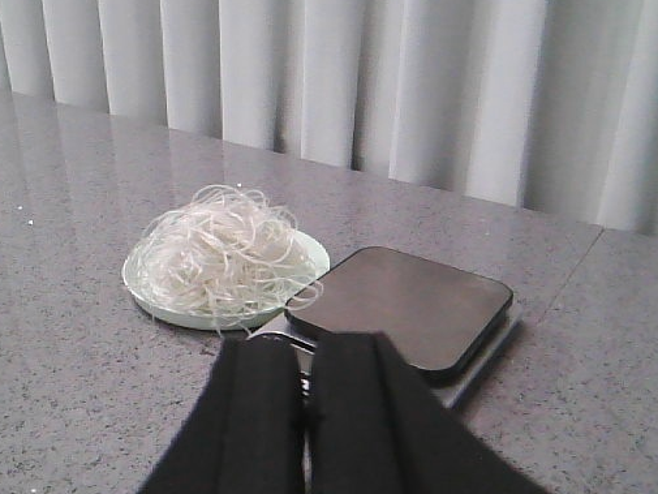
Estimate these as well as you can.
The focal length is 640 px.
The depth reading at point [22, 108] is 117.3 cm.
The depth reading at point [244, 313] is 50.4 cm.
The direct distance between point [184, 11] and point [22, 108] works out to 42.0 cm.
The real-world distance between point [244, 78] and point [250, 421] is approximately 91.7 cm.
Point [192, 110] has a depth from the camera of 104.4 cm.
